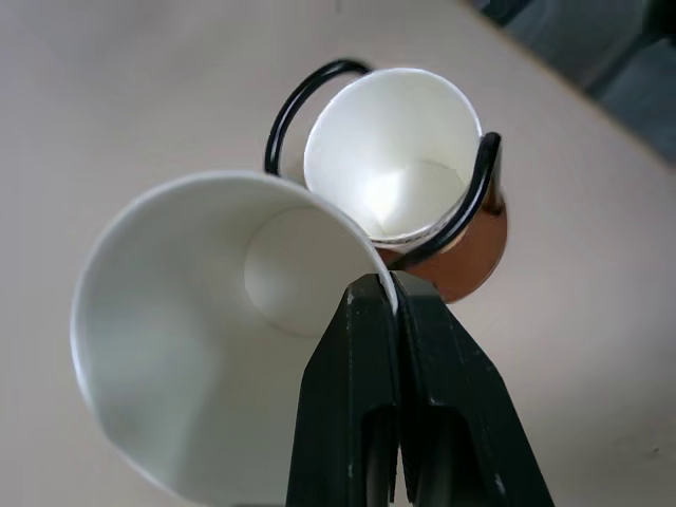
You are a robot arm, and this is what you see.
Along the viewing direction, how far away is the seated cup @ (x=396, y=158)? Reply in plain English.
Answer:
The seated cup @ (x=396, y=158) sits 250 mm from the camera.
depth from camera for the spot at pixel (x=427, y=350)
Reply in plain English.
Answer:
The camera is separated from the spot at pixel (x=427, y=350) by 66 mm.
Estimate how far from the lens the spot at pixel (x=415, y=183) is. Reply in plain English.
Answer:
In this image, the depth of the spot at pixel (x=415, y=183) is roughly 257 mm.
how far past the held cup @ (x=212, y=327) is the spot at pixel (x=506, y=233), depth-wise
Reply in plain English.
Answer:
Taking the held cup @ (x=212, y=327) as the reference, the spot at pixel (x=506, y=233) is farther away by 118 mm.
